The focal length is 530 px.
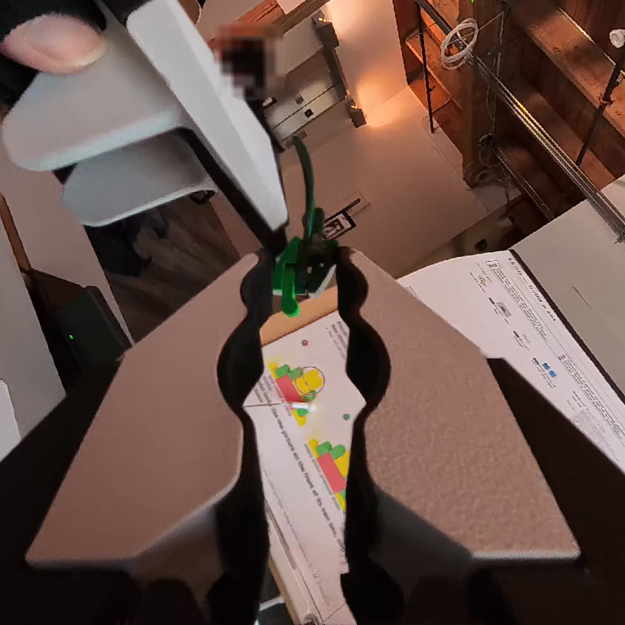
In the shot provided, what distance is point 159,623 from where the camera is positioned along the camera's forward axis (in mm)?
58

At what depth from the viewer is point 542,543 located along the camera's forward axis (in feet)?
0.217

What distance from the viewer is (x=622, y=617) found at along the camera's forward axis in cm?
5.9

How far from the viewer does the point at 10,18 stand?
132mm

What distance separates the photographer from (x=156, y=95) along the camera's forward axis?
139 mm

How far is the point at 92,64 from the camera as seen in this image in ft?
0.471

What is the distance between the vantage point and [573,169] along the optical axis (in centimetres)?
439.7
